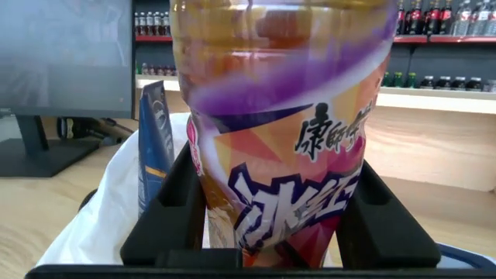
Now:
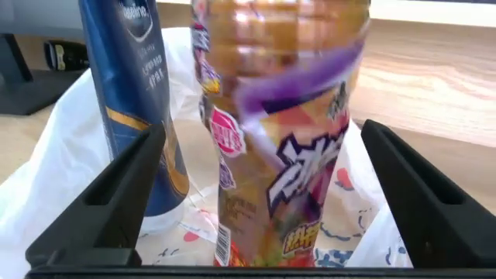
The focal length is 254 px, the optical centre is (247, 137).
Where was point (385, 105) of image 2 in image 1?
hidden
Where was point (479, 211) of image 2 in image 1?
on the gripper
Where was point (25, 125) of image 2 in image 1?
[51, 185]
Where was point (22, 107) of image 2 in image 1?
[48, 170]
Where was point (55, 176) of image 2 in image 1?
[106, 208]
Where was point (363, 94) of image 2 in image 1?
hidden
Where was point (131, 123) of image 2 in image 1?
[156, 173]
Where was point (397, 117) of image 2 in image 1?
hidden
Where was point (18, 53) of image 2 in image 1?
[41, 129]
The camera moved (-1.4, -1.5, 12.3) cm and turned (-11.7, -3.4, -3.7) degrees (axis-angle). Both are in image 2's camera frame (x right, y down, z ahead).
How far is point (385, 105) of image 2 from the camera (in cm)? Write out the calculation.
Same point in image 1: hidden, so can't triangulate
Depth ≈ 39.9 cm
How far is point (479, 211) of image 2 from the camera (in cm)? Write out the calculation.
Same point in image 1: it moves with the camera, so can't triangulate
Depth ≈ 7.3 cm
